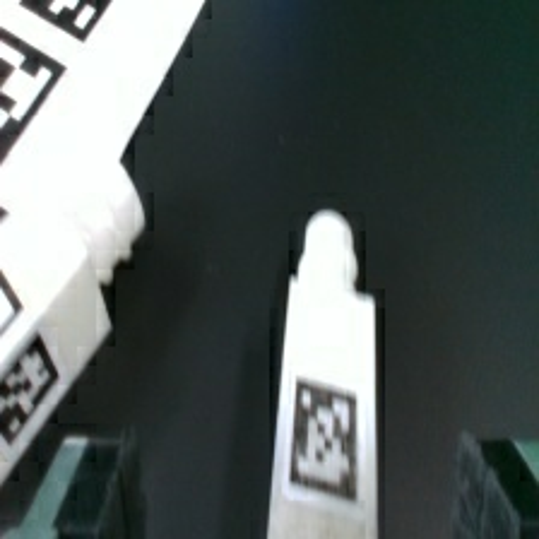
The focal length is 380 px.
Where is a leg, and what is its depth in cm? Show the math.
Position in the image: (330, 338)
Edge pixels: (282, 374), (374, 374)
Apparent size = 374 − 282 = 92 px
True size ≈ 3.0 cm
Depth = focal length × true size / apparent size = 380 × 3.0 / 92 = 12.4 cm
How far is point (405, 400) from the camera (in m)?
0.159
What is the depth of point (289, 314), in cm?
13.3
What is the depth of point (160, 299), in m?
0.166
